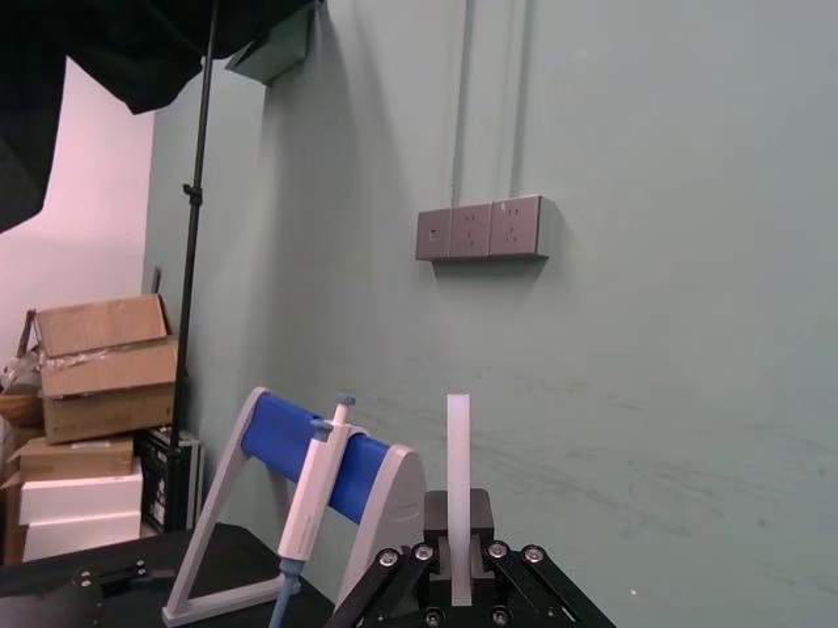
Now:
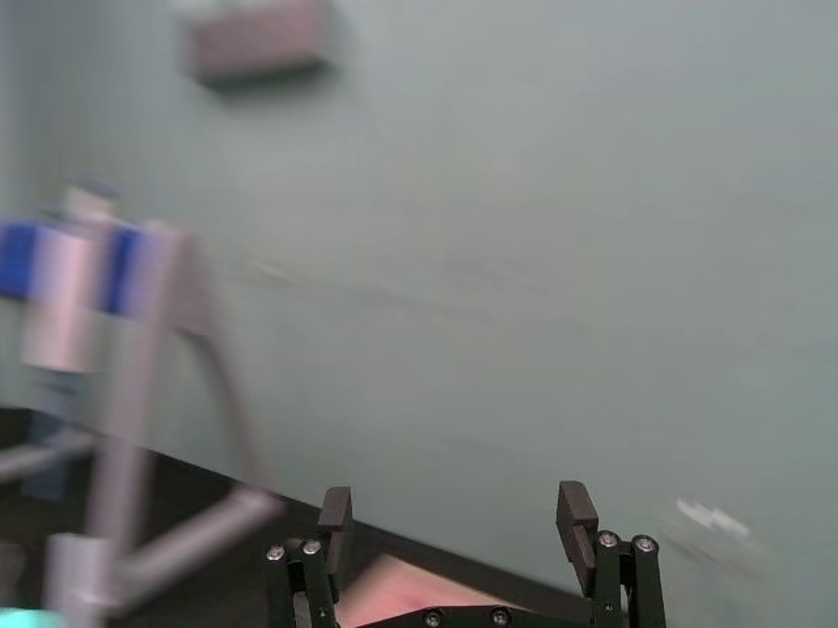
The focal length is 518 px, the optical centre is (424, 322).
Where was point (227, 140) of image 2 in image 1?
[440, 310]
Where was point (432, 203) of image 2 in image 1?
[637, 406]
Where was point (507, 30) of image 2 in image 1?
[737, 249]
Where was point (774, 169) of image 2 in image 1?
out of view
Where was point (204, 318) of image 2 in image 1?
[411, 532]
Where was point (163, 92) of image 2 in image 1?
[393, 261]
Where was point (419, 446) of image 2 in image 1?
out of view
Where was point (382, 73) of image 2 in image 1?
[597, 273]
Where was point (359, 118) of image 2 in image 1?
[568, 310]
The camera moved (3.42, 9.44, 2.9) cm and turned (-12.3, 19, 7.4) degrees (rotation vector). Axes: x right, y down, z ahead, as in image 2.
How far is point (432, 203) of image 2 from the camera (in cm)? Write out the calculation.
In image 1: (637, 406)
Lens distortion: small
Without the rotation = (637, 406) rotated by (12.3, -19, -7.4) degrees = (455, 276)
Parallax in y = 276 − 203 = 73 px
Pixels from centre = 276 − 322 = -46 px
Depth = (focal length × move down − pixels from centre × move ahead) / parallax = (518 × 9.44 − (-46) × 2.9) / 73 = (4889.92 − (-133.4)) / 73 = 5023.32 / 73 = 68.8 cm
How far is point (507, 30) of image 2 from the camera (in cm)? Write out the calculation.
In image 1: (737, 249)
Lens distortion: small
Without the rotation = (737, 249) rotated by (12.3, -19, -7.4) degrees = (529, 120)
Parallax in y = 120 − 30 = 90 px
Pixels from centre = 120 − 322 = -202 px
Depth = (focal length × move down − pixels from centre × move ahead) / parallax = (518 × 9.44 − (-202) × 2.9) / 90 = (4889.92 − (-585.8)) / 90 = 5475.72 / 90 = 60.8 cm
